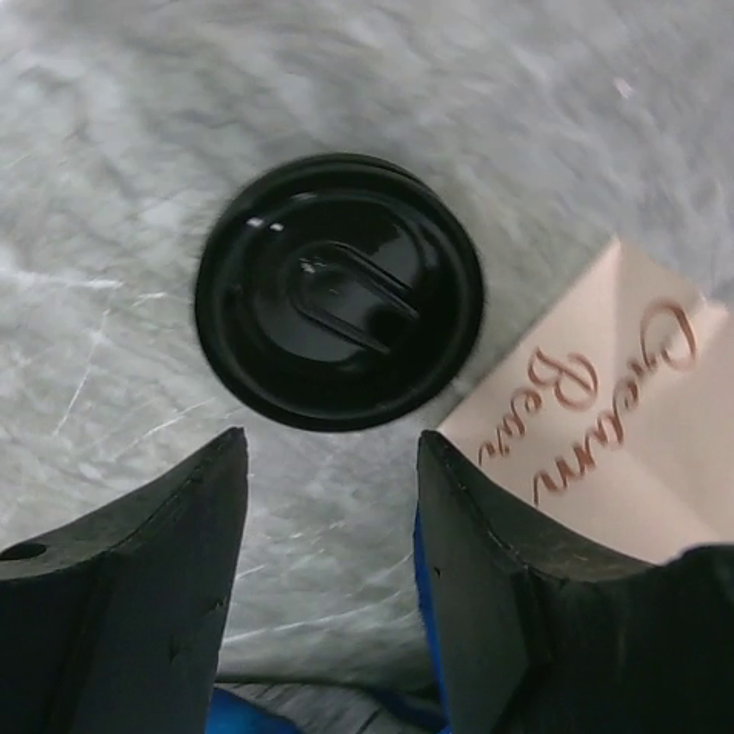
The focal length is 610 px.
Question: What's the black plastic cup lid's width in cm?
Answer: 8.9 cm

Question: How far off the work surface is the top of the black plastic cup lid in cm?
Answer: 4.1 cm

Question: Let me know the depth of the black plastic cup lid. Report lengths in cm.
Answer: 20.2 cm

